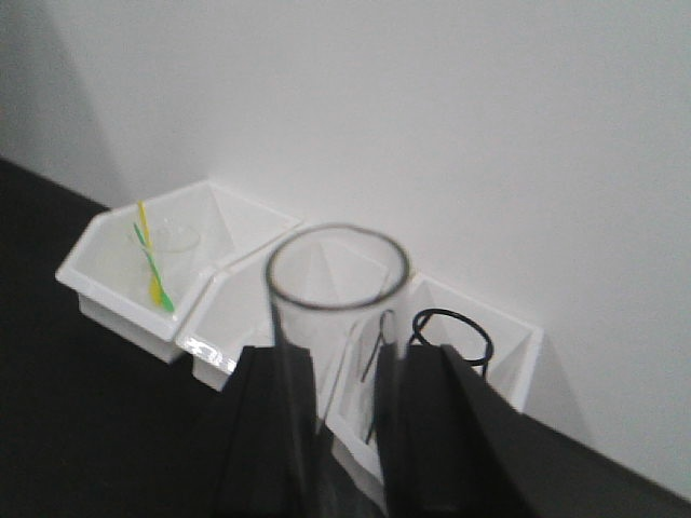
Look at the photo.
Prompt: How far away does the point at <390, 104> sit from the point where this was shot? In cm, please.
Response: 59.9

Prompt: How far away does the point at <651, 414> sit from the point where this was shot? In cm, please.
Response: 58.6

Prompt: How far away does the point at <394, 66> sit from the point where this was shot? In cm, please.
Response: 58.4

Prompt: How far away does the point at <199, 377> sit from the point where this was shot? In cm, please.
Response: 55.5

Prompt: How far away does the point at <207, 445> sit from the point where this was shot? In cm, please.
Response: 8.5

